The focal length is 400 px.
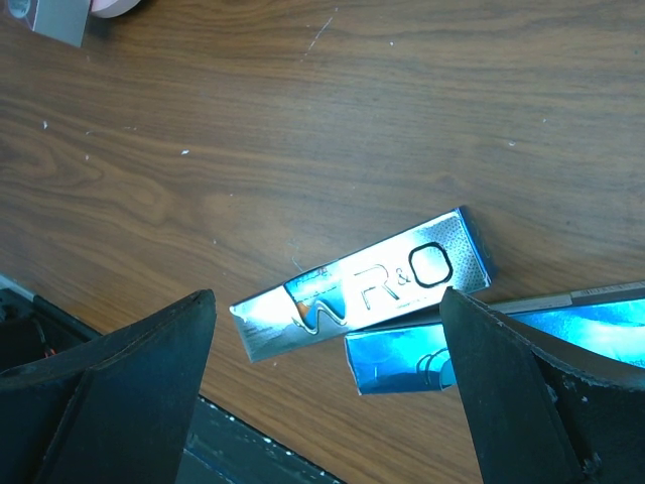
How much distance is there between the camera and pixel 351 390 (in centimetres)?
31.1

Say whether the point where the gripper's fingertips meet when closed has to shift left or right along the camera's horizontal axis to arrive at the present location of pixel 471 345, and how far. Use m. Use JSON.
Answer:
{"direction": "right", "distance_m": 0.043}

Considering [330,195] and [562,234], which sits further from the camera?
[330,195]

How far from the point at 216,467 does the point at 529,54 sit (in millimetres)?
431

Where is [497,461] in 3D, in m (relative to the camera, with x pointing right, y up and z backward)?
(0.042, -0.054, -0.099)

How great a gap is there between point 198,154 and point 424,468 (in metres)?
0.319

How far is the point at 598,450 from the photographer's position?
62 mm

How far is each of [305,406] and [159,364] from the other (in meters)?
0.253

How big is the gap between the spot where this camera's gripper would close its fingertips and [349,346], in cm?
11.3

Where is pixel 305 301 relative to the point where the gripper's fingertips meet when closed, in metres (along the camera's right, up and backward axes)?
(-0.016, -0.019, -0.125)

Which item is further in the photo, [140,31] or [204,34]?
[140,31]

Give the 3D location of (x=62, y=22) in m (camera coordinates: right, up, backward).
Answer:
(-0.237, 0.200, -0.347)

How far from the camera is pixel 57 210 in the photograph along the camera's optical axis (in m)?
0.469

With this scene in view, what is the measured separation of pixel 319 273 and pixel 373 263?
0.131 ft

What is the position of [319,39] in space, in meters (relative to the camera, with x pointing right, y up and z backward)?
(-0.008, 0.154, -0.292)

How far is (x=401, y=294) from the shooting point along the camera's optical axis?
24.2 cm

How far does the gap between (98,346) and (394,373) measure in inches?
7.26

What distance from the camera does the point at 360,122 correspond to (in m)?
0.284

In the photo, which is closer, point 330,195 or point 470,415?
point 470,415

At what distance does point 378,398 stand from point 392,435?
0.095 ft

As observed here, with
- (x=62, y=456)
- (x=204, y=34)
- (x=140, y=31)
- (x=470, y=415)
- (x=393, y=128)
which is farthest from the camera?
(x=140, y=31)

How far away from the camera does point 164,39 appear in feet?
1.189

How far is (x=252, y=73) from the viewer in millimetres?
322

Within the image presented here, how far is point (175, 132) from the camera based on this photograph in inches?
14.49

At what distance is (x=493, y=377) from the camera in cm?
10.1

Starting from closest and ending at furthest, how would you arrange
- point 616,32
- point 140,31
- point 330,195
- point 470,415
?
point 470,415
point 616,32
point 330,195
point 140,31

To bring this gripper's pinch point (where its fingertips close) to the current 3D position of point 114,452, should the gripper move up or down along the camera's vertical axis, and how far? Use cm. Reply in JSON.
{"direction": "down", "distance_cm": 2.5}
